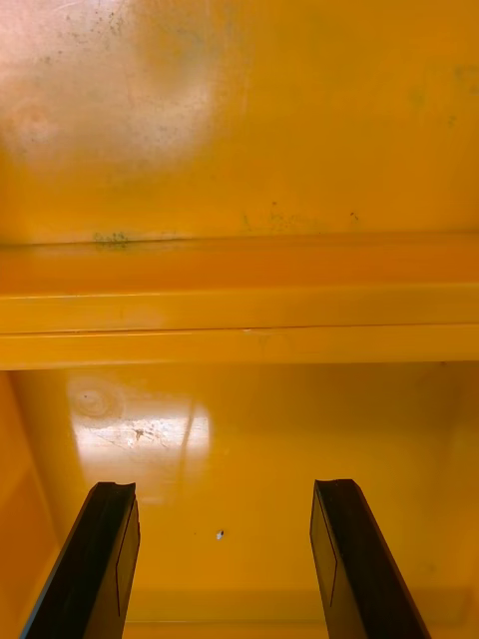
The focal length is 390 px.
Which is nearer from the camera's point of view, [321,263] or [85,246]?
[321,263]

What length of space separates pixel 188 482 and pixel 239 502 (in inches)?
1.48

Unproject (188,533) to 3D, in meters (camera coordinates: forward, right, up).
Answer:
(0.270, -0.029, -0.155)

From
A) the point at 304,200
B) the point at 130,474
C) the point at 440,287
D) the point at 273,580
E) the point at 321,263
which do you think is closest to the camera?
the point at 440,287

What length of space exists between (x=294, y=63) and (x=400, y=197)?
7.7 centimetres

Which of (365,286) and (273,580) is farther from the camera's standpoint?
(273,580)

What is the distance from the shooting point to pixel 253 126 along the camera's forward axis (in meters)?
0.175

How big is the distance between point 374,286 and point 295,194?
72mm

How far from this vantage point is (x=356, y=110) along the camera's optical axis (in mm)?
172

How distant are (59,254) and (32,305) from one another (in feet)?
0.190

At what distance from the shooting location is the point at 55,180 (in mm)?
187

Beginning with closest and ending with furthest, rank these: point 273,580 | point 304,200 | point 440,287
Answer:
point 440,287 → point 304,200 → point 273,580

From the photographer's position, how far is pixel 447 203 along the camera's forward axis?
185 millimetres

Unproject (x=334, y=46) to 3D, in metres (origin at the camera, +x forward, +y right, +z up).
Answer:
(0.163, 0.044, 0.111)

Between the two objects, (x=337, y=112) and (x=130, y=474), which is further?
(x=130, y=474)

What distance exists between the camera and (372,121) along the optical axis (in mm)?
173

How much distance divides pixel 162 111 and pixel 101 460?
0.677 ft

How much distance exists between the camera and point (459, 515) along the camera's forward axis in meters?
0.257

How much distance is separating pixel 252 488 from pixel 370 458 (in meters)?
0.077

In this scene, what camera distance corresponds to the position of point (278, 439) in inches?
9.38

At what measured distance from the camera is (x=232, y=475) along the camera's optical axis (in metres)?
0.250

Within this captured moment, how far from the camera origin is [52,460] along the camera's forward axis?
25.1cm

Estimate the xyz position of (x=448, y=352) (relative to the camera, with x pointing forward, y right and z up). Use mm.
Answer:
(141, 79, -16)
